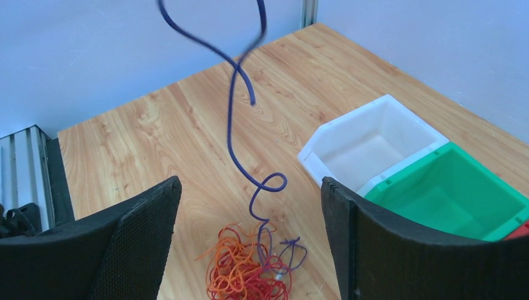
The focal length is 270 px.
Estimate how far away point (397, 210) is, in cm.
40.0
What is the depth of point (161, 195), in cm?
12.0
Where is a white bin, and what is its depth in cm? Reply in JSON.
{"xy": [372, 142], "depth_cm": 48.4}
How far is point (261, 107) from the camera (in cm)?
56.0
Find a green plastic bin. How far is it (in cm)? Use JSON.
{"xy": [445, 193], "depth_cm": 41.1}
